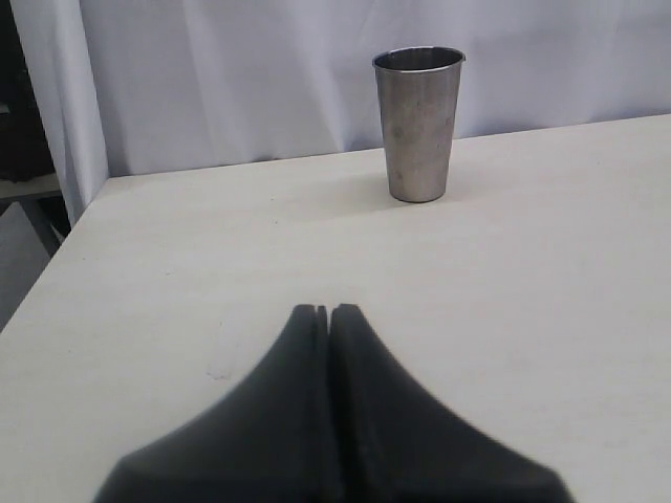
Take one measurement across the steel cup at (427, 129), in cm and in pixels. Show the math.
Actual size ≈ 15.7 cm
Endpoints: (417, 47), (437, 198)
Size in the image = sqrt((437 - 417)^2 + (198 - 47)^2) = 152 px
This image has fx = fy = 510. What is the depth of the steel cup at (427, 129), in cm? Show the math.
Distance from the camera = focal length * actual size / size in the image = 510 * 15.7 / 152 = 52.7 cm
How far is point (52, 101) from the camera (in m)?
0.601
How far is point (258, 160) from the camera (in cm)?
68.9
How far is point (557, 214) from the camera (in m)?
0.502
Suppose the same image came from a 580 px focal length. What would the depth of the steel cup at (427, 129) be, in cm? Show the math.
Distance from the camera = focal length * actual size / size in the image = 580 * 15.7 / 152 = 59.9 cm
